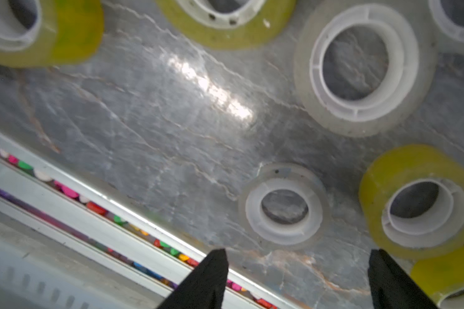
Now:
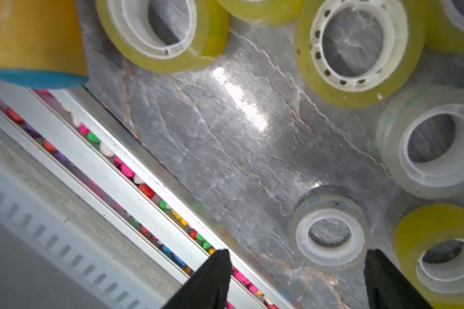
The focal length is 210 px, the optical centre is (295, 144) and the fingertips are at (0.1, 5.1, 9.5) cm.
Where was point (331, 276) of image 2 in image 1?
[306, 255]
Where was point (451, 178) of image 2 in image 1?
[387, 105]
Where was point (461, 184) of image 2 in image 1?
[399, 108]
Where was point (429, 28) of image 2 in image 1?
out of view
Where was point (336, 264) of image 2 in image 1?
[302, 240]
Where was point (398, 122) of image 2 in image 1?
[301, 52]
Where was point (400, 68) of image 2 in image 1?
out of view
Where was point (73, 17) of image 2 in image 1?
out of view
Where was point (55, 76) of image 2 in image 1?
out of view
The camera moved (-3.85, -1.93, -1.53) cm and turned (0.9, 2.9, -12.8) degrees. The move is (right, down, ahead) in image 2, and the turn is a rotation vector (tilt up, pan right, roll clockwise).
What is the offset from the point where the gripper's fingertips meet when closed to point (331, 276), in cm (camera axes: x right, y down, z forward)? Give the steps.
Match in image 1: (306, 255)
Lens distortion: small
Without the rotation = (306, 255) rotated by (-0.9, -2.9, 12.8) degrees = (270, 258)
Parallax in x = 270 - 331 = -61 px
Pixels from centre = 270 - 295 = -25 px
Depth = (focal length * move right - pixels from centre * move ahead) / parallax = (210 * (-3.85) - (-25) * (-1.53)) / (-61) = (-808.5 - 38.25) / (-61) = -846.75 / (-61) = 13.9 cm
Right of the camera ~ 2.4 cm
Down from the camera ~ 8.2 cm
From the fingertips = (right, down, depth) - fingertips = (2.4, 8.2, 13.9) - (0.1, 5.1, 9.5) = (2.3, 3.1, 4.4) cm
If I closed now, would that point be between the fingertips? no
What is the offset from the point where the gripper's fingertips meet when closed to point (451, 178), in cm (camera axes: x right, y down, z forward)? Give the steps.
Match in image 1: (387, 105)
Lens distortion: small
Without the rotation = (387, 105) rotated by (-0.9, -2.9, 12.8) degrees = (380, 129)
Parallax in x = 380 - 451 = -71 px
Pixels from centre = 380 - 295 = 85 px
Depth = (focal length * move right - pixels from centre * move ahead) / parallax = (210 * (-3.85) - 85 * (-1.53)) / (-71) = (-808.5 - (-130.05)) / (-71) = -678.45 / (-71) = 9.6 cm
Right of the camera = (x - centre x) * depth / focal length = (451 - 295) * 9.6 / 210 = 7.1 cm
Down from the camera = (y - centre y) * depth / focal length = (178 - 144) * 9.6 / 210 = 1.6 cm
From the fingertips = (right, down, depth) - fingertips = (7.1, 1.6, 9.6) - (0.1, 5.1, 9.5) = (7.0, -3.5, 0.1) cm
If I closed now, would that point be between the fingertips? no
